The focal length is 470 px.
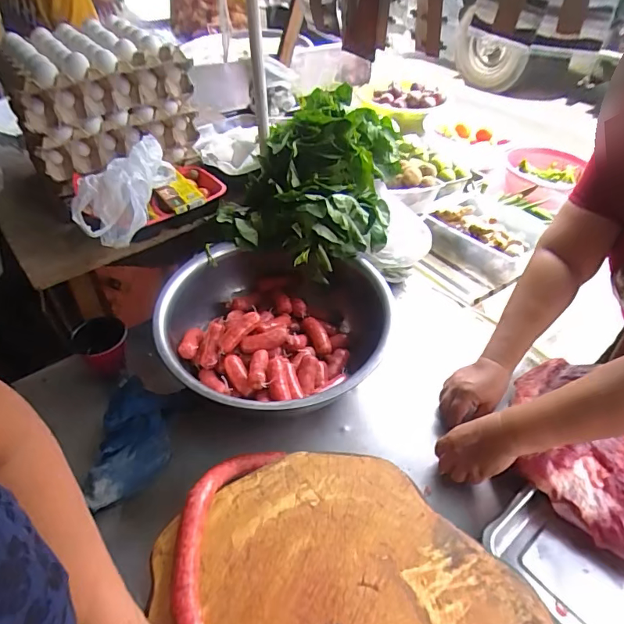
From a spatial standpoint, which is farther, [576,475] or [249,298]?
[249,298]

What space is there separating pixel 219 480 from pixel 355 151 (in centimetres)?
58.1

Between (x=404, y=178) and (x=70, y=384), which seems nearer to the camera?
(x=70, y=384)

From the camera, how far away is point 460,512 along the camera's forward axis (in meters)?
0.673

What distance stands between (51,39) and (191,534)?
33.99 inches

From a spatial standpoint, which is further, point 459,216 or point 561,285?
point 459,216

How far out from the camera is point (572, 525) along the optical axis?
614 mm

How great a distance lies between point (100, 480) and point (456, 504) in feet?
1.665

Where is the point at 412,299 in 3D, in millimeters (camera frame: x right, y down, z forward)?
(202, -26, 941)

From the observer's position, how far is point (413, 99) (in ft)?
4.610

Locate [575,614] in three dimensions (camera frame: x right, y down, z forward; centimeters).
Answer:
(31.2, 35.7, 55.3)

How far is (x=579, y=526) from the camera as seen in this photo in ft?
2.001

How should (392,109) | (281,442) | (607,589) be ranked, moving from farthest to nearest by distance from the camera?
(392,109), (281,442), (607,589)

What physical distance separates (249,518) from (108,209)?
0.554 meters

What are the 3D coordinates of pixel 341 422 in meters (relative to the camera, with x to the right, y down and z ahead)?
(0.046, 0.174, 0.737)

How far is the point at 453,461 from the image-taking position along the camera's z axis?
2.077 feet

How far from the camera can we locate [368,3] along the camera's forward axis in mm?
535

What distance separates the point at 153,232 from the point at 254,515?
0.524m

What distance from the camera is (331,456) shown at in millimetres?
603

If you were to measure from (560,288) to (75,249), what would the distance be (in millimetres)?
808

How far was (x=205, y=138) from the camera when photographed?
1.066 meters

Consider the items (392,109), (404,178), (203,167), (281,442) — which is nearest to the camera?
(281,442)

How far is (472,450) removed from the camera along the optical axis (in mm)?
614
